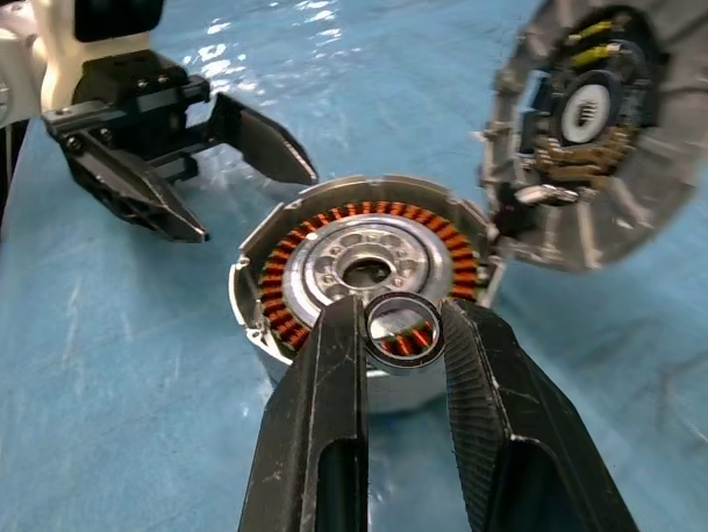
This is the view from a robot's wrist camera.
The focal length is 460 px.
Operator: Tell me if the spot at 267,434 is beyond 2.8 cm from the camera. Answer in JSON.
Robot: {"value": true}
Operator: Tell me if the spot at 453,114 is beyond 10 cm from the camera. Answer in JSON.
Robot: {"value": true}
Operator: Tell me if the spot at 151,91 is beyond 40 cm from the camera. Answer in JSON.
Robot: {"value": false}
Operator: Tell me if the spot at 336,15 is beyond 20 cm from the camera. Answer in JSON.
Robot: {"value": true}
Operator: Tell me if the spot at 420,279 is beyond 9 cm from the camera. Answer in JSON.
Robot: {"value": true}
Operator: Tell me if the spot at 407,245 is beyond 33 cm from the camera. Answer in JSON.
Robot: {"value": false}
